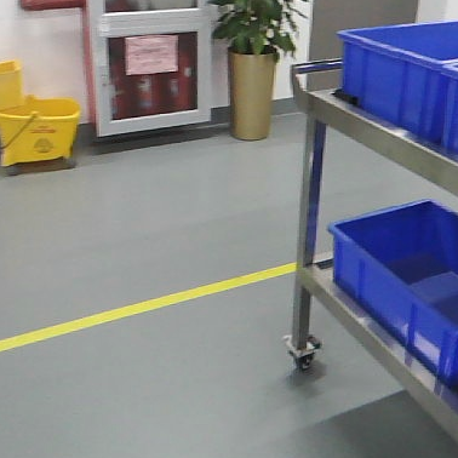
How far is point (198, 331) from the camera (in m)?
2.004
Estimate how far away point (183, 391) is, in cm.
176.9
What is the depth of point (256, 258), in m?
2.478
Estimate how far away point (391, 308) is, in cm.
140.8
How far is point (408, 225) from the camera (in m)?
1.685
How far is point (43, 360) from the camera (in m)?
1.881
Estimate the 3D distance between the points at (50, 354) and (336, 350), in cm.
92.2
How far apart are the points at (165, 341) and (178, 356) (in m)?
0.076
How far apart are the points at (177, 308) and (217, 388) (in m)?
0.421
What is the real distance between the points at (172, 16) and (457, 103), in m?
2.423
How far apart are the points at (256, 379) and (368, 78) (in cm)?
98.1
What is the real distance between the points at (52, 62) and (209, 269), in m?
1.656
